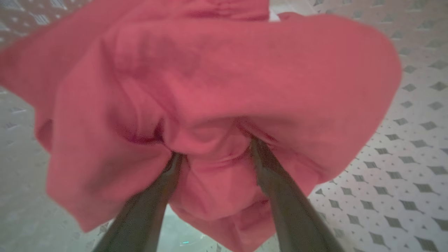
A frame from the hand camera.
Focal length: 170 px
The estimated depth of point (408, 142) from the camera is nineteen centimetres.
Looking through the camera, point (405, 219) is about twenty centimetres away.
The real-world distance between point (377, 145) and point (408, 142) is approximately four centimetres.
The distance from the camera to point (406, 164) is nineteen centimetres.
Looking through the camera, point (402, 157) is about nineteen centimetres away.
